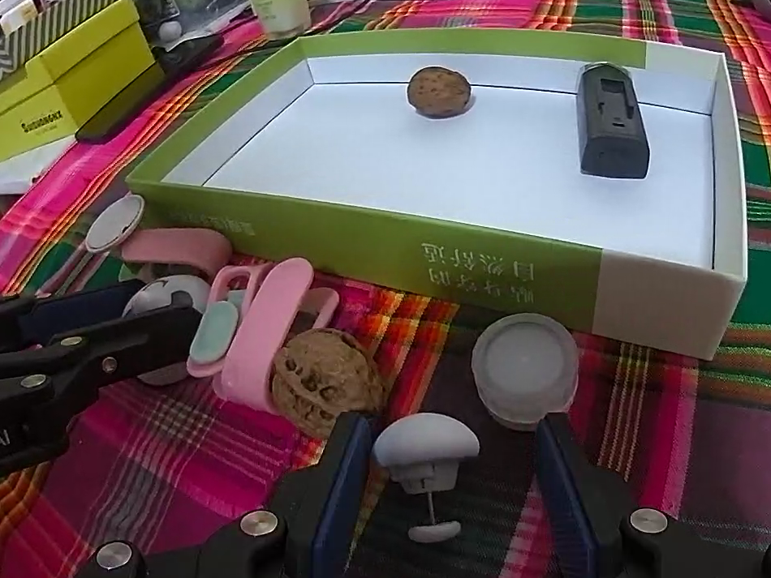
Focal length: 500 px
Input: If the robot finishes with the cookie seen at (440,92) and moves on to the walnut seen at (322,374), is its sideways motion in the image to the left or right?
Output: left
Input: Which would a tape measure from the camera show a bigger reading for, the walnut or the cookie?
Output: the cookie
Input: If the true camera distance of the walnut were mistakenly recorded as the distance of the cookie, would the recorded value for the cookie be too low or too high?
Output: too low
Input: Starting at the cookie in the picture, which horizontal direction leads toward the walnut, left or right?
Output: left
